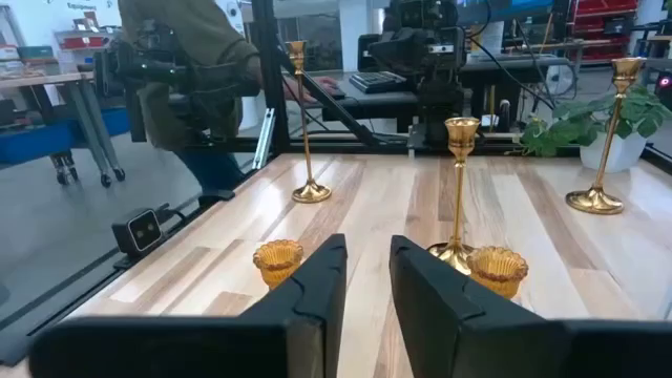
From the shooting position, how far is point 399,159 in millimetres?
712

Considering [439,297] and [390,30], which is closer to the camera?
[439,297]

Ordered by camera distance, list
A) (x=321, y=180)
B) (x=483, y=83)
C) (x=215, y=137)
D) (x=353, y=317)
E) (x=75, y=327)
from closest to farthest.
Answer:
(x=75, y=327) < (x=353, y=317) < (x=321, y=180) < (x=215, y=137) < (x=483, y=83)

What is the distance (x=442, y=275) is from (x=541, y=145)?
643mm

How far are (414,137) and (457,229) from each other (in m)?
0.42

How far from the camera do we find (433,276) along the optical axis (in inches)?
2.92

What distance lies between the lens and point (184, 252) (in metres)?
0.43

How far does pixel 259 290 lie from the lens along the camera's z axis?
35.4cm

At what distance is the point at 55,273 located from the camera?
191.9cm

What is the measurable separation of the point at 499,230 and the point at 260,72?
1.996 feet

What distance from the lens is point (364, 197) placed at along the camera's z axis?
21.63 inches

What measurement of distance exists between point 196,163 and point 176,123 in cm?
11.2

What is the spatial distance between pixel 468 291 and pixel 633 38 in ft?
19.54

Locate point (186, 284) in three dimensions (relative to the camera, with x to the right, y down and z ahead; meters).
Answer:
(-0.164, 0.104, 0.370)

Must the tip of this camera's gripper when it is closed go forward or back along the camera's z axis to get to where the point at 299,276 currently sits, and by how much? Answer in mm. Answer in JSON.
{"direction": "back", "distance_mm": 34}

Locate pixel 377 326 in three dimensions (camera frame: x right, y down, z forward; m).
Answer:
(0.036, 0.119, 0.296)

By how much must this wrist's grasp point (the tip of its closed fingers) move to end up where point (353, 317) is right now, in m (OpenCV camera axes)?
(0.005, 0.098, 0.198)

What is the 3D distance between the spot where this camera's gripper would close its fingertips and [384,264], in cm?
28.2

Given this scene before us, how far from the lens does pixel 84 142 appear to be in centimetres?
308.7

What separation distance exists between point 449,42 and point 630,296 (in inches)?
15.41

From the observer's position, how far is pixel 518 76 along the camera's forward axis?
0.98 metres

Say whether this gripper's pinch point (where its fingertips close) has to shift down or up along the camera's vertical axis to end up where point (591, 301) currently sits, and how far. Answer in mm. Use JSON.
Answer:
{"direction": "down", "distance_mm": 82}

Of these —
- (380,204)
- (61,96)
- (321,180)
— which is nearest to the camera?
(380,204)

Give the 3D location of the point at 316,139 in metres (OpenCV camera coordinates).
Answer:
(-0.048, -0.123, 0.833)

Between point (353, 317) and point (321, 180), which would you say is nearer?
point (353, 317)

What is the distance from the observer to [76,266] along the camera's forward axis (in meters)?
1.97

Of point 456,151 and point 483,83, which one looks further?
point 483,83
